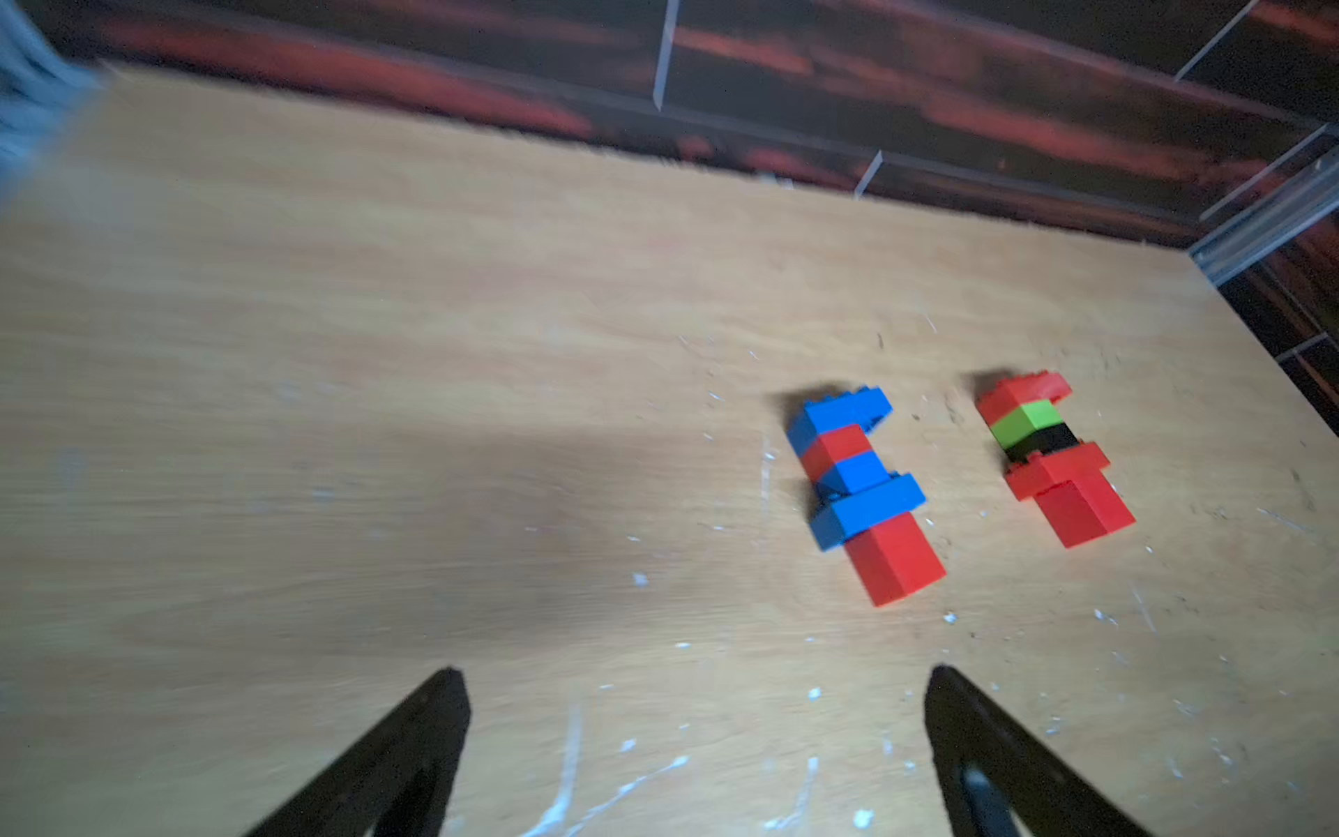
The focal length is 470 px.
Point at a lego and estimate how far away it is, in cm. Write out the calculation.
Location: (865, 501)
Edge pixels: (816, 533), (917, 484)
Span in the image = √((917 - 816)² + (533 - 484)²) = 112 px
True span ≈ 7.0 cm
Distance from the camera = focal length · true span / span in the image = 470 · 7.0 / 112 = 29.4 cm
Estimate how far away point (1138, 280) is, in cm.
55.7
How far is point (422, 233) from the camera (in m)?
0.329
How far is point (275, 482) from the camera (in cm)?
23.2
